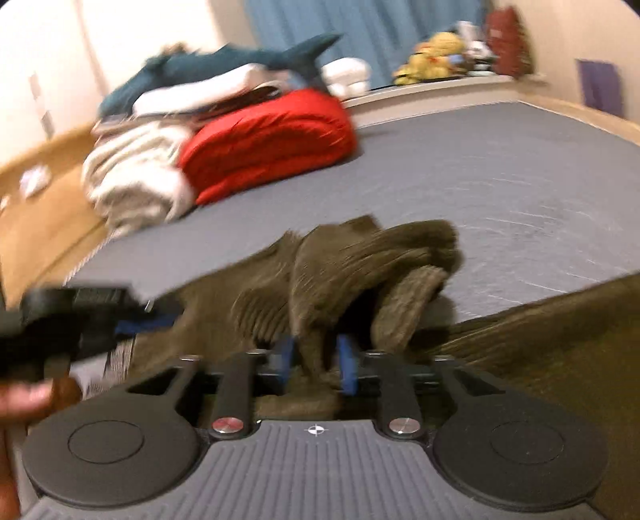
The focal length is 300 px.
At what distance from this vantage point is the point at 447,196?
0.47 m

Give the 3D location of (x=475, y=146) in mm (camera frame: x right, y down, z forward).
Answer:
(406, -317, 652)

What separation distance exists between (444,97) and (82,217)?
68.56 inches

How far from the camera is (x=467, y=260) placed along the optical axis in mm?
315

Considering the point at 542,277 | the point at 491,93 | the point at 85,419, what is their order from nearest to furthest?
1. the point at 85,419
2. the point at 542,277
3. the point at 491,93

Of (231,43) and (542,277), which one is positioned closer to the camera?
(542,277)

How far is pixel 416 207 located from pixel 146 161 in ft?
3.25

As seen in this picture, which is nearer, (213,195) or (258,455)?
(258,455)

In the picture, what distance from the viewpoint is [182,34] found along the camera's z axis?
40.90 inches

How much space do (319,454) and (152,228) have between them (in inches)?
47.14

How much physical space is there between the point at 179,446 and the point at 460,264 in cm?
33.0

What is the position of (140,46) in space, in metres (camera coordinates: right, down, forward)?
(-0.981, -1.219, 1.066)

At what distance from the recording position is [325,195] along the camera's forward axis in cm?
66.1

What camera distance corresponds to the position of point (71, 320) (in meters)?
0.17

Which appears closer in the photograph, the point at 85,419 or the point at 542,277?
the point at 85,419

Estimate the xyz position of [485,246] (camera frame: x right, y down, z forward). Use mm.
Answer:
(203, -27, 324)

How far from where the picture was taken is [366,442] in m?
0.05

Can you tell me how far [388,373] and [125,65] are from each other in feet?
6.37

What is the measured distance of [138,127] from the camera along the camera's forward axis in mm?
911

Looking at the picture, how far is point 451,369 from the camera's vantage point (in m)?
0.08

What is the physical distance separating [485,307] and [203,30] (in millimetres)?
1612

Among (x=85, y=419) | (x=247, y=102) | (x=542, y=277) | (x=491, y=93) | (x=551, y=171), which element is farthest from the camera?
(x=491, y=93)

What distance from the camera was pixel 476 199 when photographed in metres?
0.42
